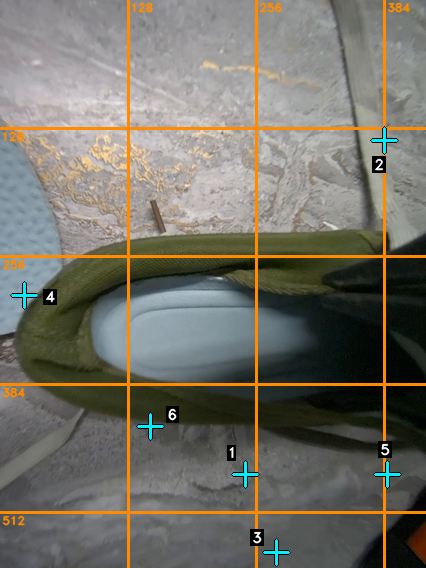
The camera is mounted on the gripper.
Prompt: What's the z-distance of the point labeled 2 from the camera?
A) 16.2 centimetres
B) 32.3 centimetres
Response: A

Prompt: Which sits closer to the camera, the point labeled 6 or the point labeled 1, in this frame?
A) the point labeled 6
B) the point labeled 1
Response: A

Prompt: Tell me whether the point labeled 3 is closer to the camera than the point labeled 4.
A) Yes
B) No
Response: B

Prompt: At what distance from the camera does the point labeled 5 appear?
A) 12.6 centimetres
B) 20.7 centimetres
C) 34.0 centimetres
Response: B

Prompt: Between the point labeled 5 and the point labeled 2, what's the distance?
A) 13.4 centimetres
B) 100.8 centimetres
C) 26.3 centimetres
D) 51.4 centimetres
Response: C

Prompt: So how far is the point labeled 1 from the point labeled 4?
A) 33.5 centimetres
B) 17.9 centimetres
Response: B

